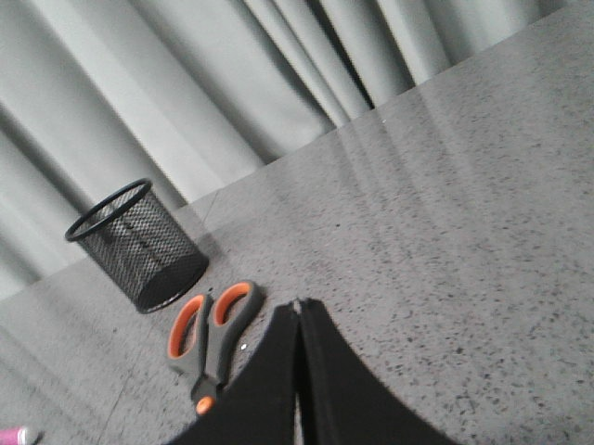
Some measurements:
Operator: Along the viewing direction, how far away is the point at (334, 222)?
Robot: Approx. 37.9 centimeters
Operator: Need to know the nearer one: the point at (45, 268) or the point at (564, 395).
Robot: The point at (564, 395)
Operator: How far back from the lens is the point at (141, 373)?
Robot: Approx. 34.2 centimeters
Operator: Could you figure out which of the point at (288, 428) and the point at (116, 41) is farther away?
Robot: The point at (116, 41)
